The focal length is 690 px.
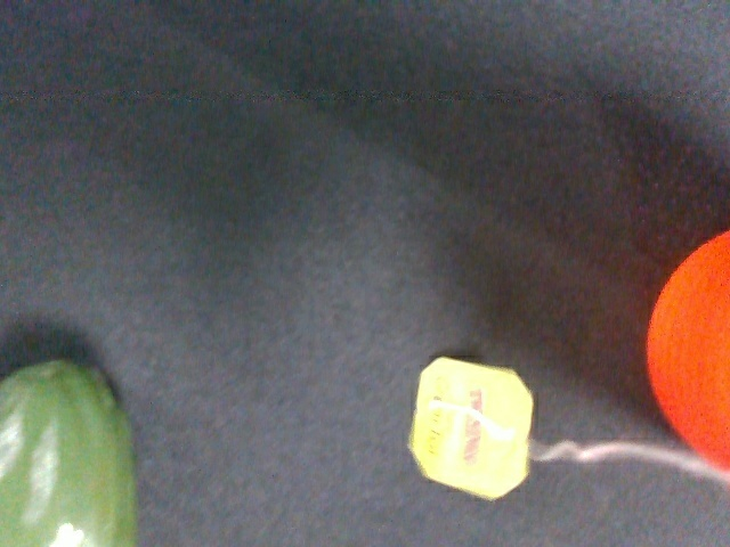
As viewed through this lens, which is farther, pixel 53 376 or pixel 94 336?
pixel 94 336

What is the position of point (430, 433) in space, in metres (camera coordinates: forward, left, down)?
(0.159, -0.015, 0.036)

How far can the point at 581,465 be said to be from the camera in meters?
0.166

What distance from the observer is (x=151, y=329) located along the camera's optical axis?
0.169 m

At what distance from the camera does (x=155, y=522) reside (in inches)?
6.64

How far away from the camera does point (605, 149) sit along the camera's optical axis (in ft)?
0.542

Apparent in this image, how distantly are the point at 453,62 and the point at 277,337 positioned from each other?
0.257 feet

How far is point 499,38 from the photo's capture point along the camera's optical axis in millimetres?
166

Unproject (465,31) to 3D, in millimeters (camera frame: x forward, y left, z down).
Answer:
(166, -24, -58)

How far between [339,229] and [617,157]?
2.68 inches

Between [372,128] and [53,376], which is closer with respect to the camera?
[53,376]

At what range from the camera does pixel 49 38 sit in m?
0.169

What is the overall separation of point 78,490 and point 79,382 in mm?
22

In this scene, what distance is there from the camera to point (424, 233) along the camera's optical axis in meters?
0.166

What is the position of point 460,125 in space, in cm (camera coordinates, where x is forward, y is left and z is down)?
(16.6, -2.2, -3.6)

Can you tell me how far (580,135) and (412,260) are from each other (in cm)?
5.0

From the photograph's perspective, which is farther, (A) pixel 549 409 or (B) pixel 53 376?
(A) pixel 549 409

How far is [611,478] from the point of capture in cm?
16.6

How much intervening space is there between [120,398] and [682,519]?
137 millimetres

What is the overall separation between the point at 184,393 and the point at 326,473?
0.039 m

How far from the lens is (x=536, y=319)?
6.53 inches
